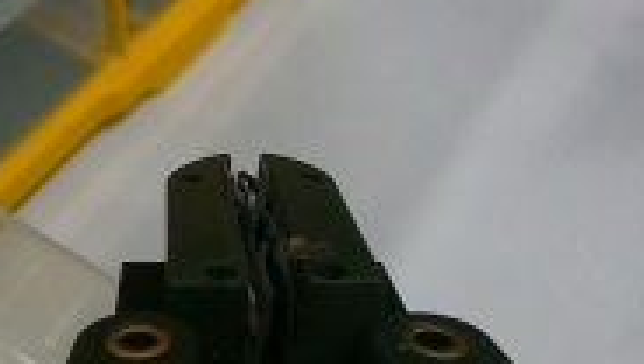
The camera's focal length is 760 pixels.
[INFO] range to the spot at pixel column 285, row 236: 4 inches
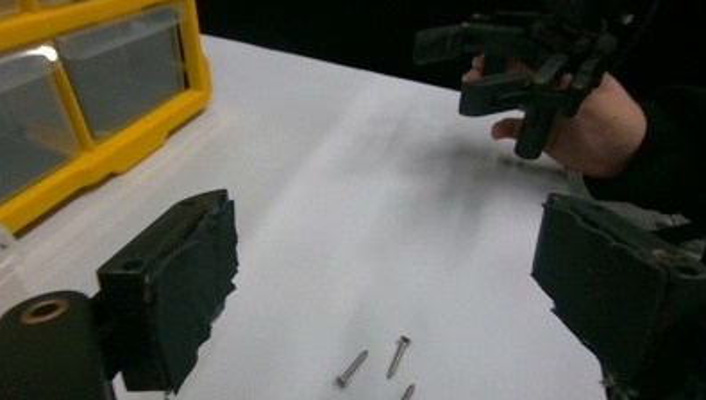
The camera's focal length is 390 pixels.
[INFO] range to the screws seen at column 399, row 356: 9 inches
